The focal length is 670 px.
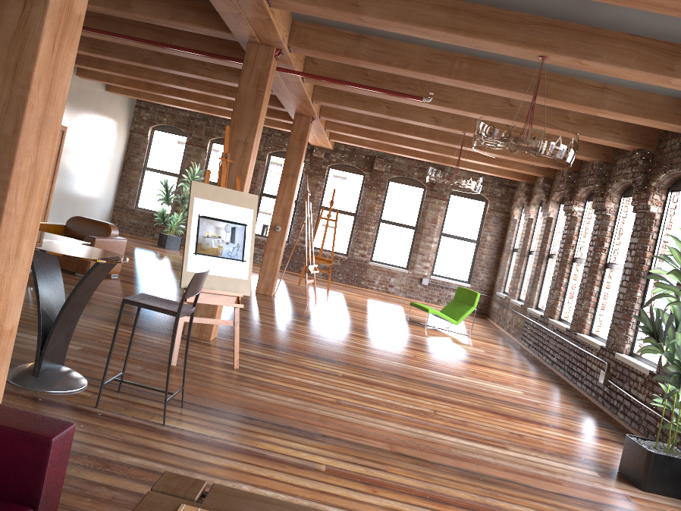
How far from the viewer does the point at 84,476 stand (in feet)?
10.9

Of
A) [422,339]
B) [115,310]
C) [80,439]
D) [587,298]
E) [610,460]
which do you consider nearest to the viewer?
[80,439]

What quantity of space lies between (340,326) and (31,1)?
7.74 metres

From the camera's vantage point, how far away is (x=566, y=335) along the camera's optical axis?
10.0m

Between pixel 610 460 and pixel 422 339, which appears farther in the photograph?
pixel 422 339

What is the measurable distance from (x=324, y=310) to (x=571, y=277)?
13.1ft

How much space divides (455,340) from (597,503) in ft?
21.0

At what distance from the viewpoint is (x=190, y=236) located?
5.83 metres

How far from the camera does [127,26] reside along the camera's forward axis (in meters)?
8.25

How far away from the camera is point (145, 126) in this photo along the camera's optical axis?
16.1 meters

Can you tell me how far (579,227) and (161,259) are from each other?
762 centimetres

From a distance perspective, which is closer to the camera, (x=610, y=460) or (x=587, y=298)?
(x=610, y=460)

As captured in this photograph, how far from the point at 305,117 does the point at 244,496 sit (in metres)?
9.43

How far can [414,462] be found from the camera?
15.3 feet

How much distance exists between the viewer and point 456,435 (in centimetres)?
557

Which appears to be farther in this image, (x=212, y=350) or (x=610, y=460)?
(x=212, y=350)

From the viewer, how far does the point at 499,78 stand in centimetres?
666

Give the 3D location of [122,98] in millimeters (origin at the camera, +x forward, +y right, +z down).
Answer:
(15213, -5025, -3607)

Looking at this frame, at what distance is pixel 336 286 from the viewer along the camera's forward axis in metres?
15.5

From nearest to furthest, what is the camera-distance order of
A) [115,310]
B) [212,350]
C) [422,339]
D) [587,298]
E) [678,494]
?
[678,494], [212,350], [115,310], [587,298], [422,339]

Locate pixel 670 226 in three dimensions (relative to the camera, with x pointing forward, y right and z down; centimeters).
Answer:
(781, 378, -34)

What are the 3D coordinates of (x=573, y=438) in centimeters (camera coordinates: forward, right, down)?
(637, 216, 169)

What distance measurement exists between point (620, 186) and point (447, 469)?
19.7ft
